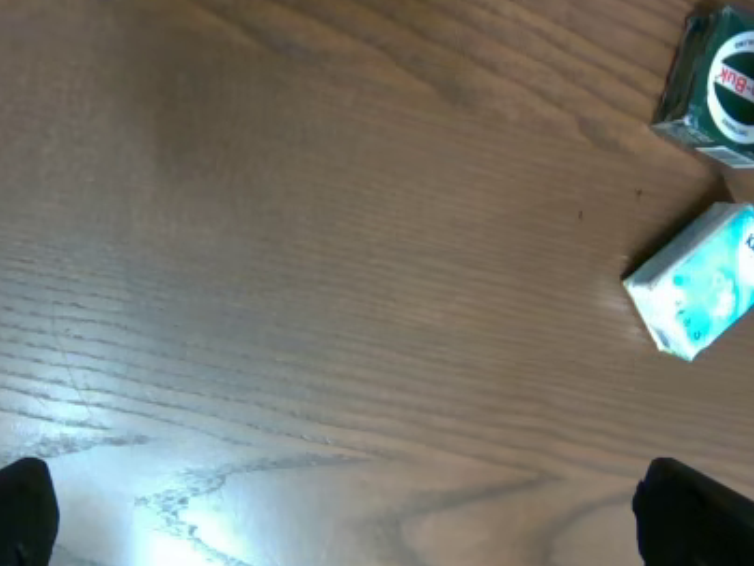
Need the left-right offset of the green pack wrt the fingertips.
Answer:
To line the gripper up with the green pack, it needs to move 201mm right.
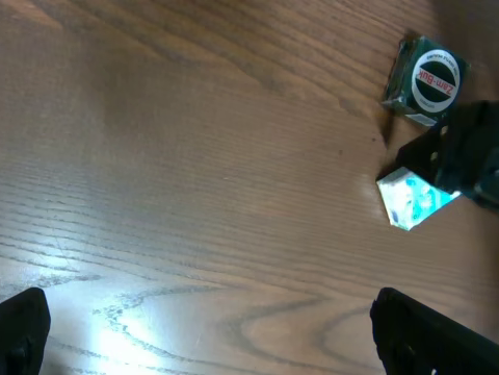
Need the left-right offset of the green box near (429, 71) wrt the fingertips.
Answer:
To line the gripper up with the green box near (429, 71), it needs to move 204mm right.
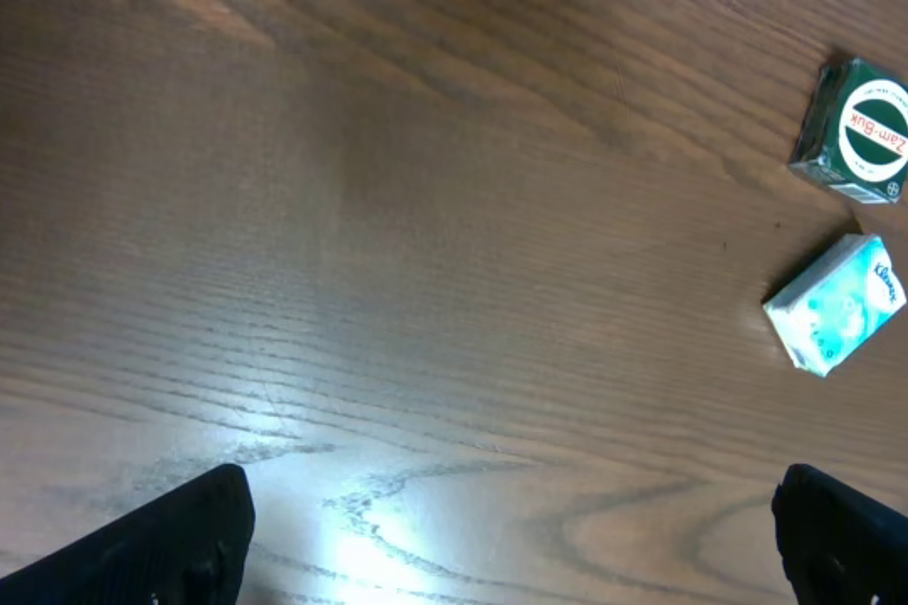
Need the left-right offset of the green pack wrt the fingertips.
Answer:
To line the gripper up with the green pack, it needs to move 205mm right.
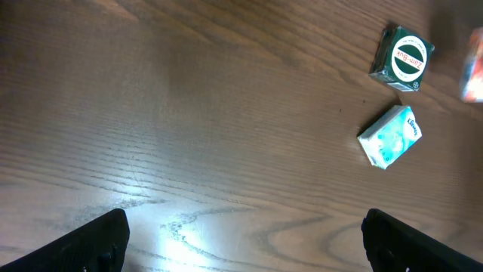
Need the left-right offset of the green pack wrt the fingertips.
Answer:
To line the gripper up with the green pack, it needs to move 203mm right.
